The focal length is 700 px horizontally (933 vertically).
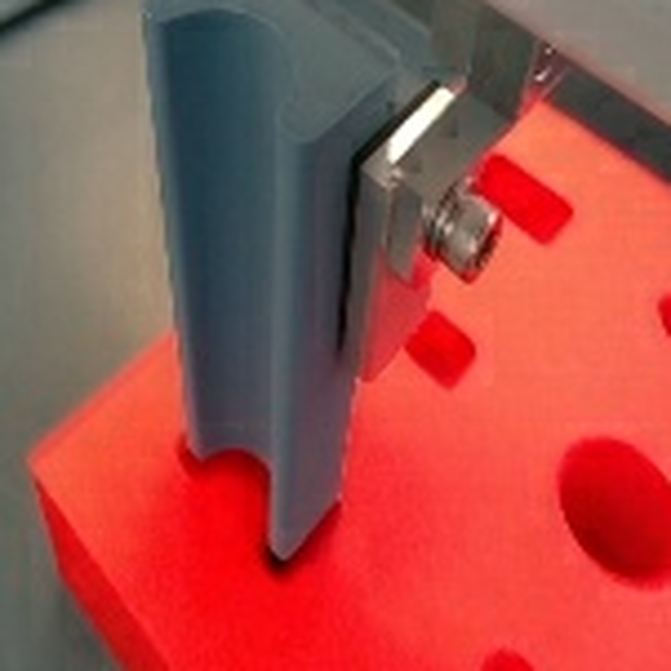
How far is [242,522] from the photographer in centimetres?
18.0

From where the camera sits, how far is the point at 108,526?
17.4 cm

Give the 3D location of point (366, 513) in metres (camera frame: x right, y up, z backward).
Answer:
(0.008, -0.036, -0.187)

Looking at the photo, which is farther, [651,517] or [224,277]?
[651,517]

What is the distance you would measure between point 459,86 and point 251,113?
0.036 meters

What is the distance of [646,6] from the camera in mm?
69

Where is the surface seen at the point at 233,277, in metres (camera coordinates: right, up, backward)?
(-0.022, 0.009, -0.145)

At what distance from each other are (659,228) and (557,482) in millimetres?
104

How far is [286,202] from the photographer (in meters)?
0.106

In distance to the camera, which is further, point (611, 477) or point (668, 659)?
point (611, 477)

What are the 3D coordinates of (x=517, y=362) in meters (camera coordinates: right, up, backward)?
(0.056, -0.007, -0.222)

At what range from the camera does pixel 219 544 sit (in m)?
0.176

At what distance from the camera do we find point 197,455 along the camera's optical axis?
0.579 feet

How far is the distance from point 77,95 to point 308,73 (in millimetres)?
281

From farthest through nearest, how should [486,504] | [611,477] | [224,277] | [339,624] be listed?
[611,477], [486,504], [339,624], [224,277]

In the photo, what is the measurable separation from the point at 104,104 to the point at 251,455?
21.4 cm

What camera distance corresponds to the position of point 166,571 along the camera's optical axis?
0.557ft

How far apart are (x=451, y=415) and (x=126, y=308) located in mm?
142

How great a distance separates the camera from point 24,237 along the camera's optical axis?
0.292m

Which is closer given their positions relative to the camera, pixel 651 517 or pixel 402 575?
pixel 402 575

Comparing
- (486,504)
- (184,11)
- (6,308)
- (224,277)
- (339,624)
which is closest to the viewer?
(184,11)

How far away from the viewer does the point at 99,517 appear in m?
0.175

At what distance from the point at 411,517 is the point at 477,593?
2.2cm
